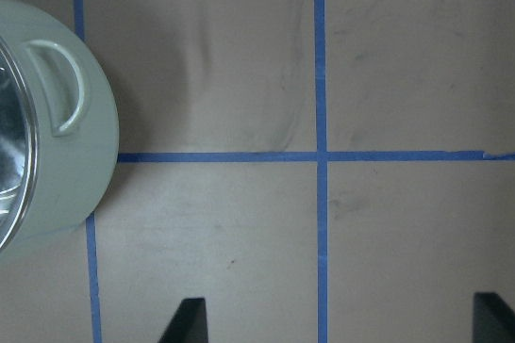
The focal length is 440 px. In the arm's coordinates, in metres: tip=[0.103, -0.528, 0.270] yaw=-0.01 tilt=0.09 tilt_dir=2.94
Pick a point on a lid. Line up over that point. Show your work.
Lid: pixel (15, 134)
Where the gripper would land: (342, 182)
Offset right in the picture ~ -0.300 m
Offset up in the picture ~ 0.052 m
Picture right, in the arm's axes = (cos(yaw), sin(yaw)) = (cos(-0.01), sin(-0.01)) = (1.000, -0.010)
Picture up, in the arm's axes = (-sin(yaw), cos(yaw)) = (0.010, 1.000)
Move = offset right * picture right + offset up * picture up = -0.300 * (1.000, -0.010) + 0.052 * (0.010, 1.000) = (-0.299, 0.055) m
Target = tip + move = (0.103, -0.528) + (-0.299, 0.055) = (-0.196, -0.473) m
Distance to move = sqrt((-0.299)**2 + 0.055**2) = 0.304 m
Lined up already (within 0.02 m)? 0.304 >= 0.02, so no
